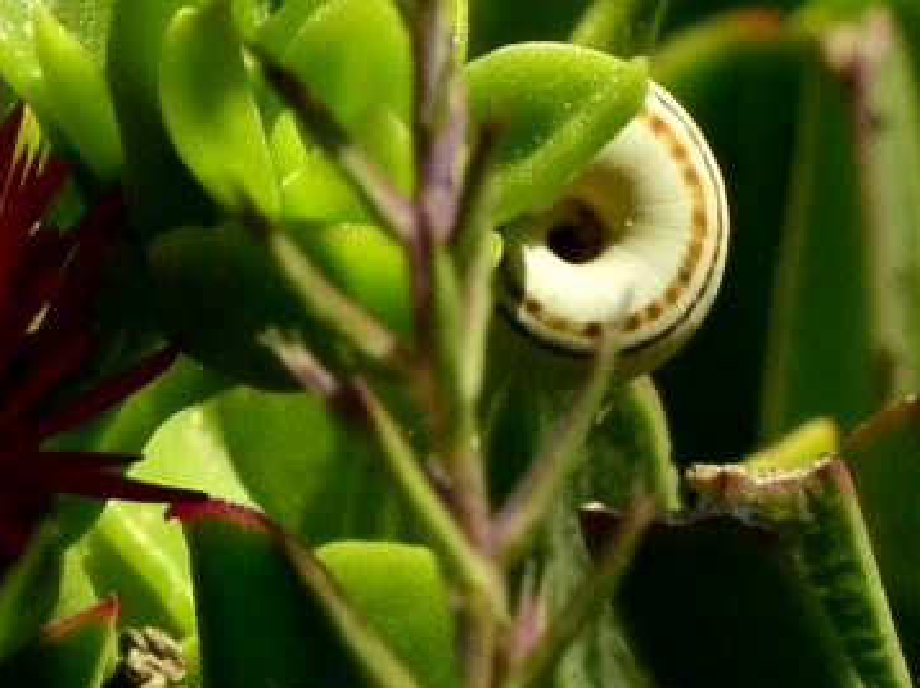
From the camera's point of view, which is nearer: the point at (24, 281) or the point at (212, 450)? The point at (24, 281) is in front.
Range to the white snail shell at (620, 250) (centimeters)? The depth is 21.2 cm.
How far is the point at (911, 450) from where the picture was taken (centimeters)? The camera is 22.9 cm from the point at (911, 450).
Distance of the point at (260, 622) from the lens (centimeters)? It's about 19.2 cm away.
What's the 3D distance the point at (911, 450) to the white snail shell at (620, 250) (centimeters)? Around 2.7 cm.
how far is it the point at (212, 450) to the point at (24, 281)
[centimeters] Close to 4.0 cm.
